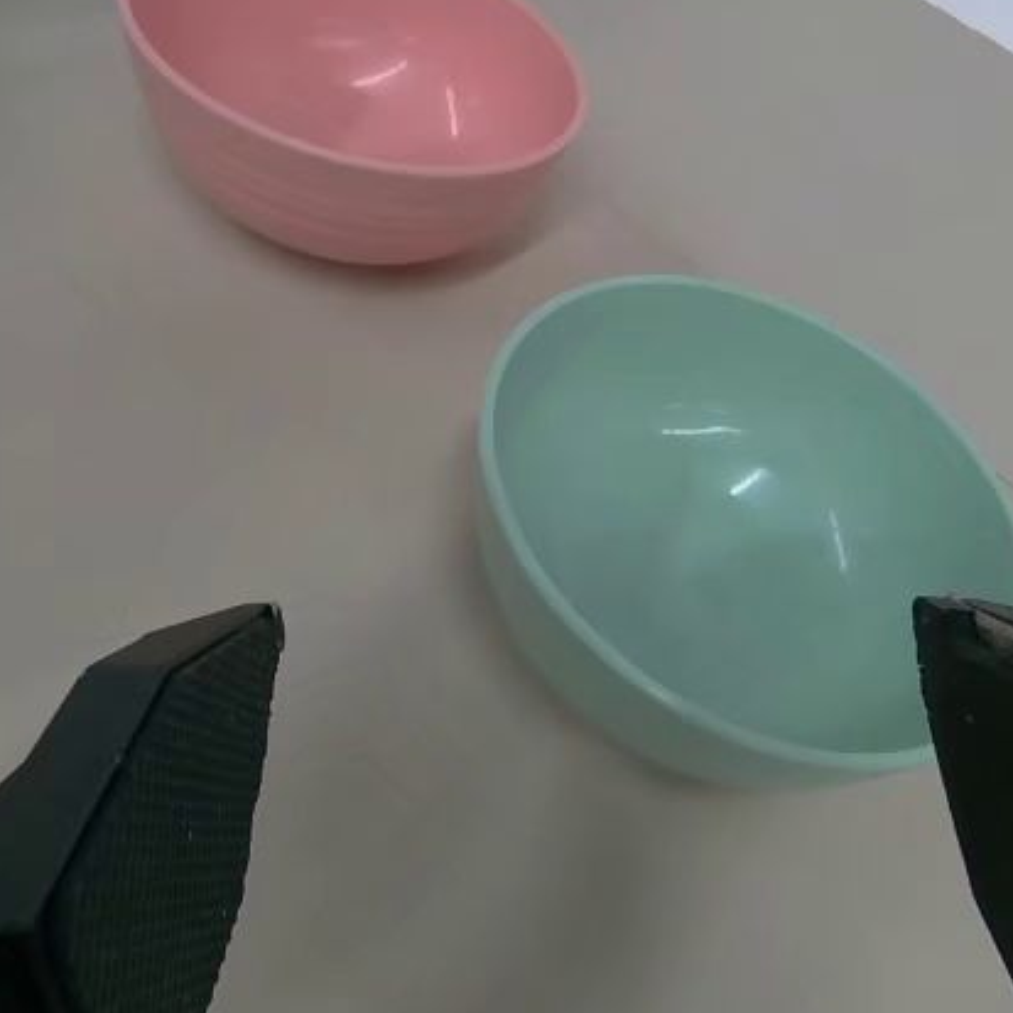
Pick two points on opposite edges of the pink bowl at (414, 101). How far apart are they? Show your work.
Real size ≈ 12.9 cm
Endpoints: (148, 101), (582, 101)
Size in the image = 582 - 148 = 434 px
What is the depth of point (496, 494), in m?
0.186
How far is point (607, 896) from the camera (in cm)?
20.0
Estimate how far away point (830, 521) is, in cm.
26.5
